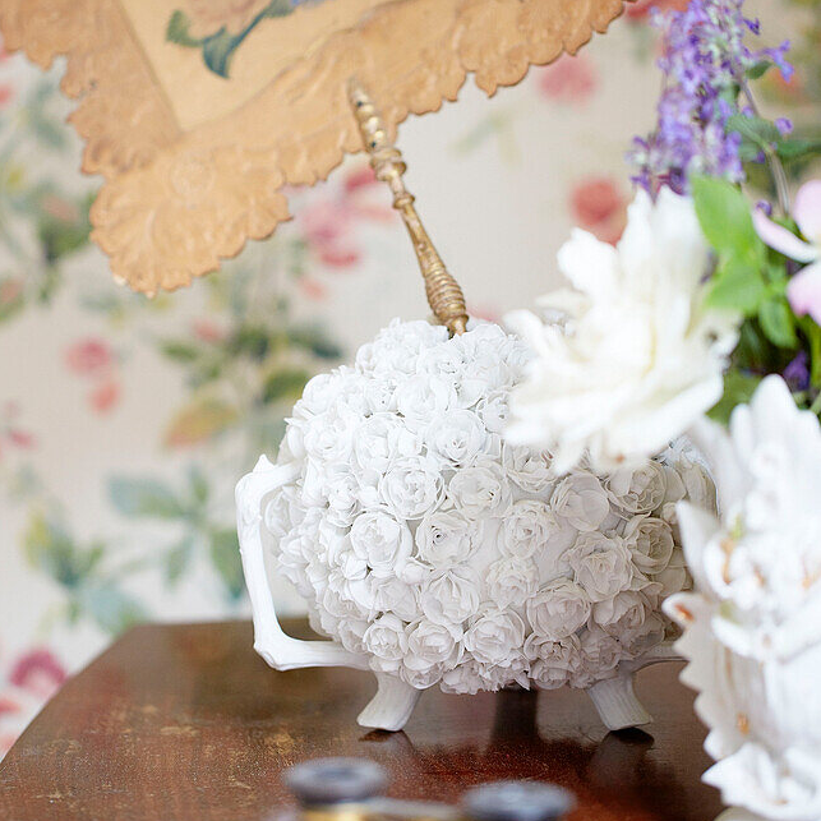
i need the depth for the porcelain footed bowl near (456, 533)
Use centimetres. about 69.5 centimetres
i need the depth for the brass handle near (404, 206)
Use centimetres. about 80.5 centimetres
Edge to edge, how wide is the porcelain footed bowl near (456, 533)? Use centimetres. about 16.5 centimetres
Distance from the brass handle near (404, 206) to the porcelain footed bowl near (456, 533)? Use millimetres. about 169 millimetres
